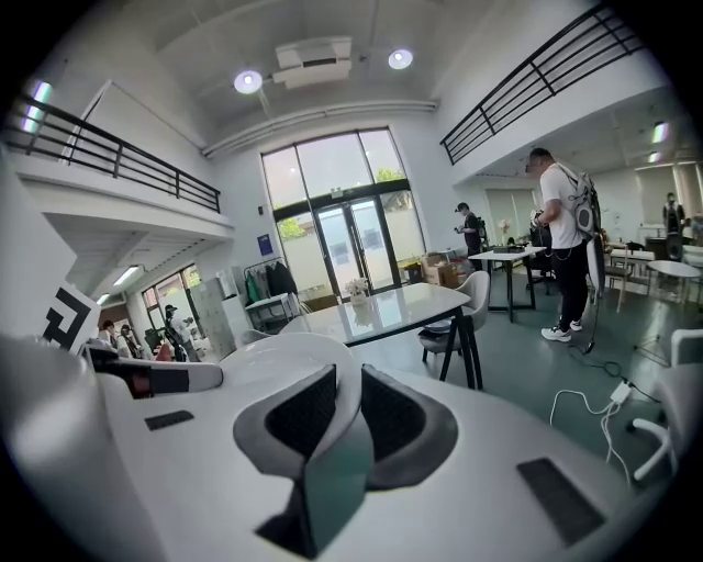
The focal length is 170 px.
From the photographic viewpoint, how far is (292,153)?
135.83 inches

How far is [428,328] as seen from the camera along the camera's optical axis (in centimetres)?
108.7

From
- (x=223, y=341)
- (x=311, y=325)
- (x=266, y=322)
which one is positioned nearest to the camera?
(x=311, y=325)

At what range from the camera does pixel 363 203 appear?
3.846 meters

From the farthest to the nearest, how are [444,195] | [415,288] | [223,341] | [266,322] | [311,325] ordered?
[444,195] → [223,341] → [266,322] → [415,288] → [311,325]

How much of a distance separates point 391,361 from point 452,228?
150.84 inches

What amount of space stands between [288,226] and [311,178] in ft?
4.390

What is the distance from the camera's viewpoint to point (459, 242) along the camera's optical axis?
3.802 m

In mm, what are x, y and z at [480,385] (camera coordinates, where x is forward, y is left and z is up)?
(881, -910, -709)

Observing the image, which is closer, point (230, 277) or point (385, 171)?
point (230, 277)

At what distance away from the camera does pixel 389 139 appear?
145.27 inches

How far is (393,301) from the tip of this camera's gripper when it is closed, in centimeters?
103.3

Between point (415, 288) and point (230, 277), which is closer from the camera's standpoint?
point (415, 288)

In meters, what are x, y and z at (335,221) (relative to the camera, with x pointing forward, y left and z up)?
(3.842, 0.376, 1.549)

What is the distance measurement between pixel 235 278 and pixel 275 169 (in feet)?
9.360

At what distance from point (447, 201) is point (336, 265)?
3335mm

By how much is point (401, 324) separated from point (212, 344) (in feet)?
14.789

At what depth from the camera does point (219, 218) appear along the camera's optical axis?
2.751 m

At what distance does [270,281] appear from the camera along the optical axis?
3341 millimetres

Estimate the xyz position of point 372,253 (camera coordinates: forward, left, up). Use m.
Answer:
(3.969, -0.531, 0.784)

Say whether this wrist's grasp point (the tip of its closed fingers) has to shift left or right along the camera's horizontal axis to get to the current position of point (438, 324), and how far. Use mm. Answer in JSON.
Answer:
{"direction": "right", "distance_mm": 631}

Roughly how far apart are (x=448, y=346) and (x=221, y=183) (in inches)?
206.36

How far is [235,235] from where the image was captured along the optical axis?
10.885ft

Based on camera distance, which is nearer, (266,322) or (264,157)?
(266,322)

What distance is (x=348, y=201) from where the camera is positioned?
3782mm

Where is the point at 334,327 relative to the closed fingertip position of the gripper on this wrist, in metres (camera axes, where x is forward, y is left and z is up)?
(0.820, 0.088, -0.190)

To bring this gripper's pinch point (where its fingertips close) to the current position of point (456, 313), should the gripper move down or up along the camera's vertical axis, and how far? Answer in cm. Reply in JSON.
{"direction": "down", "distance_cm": 9.0}
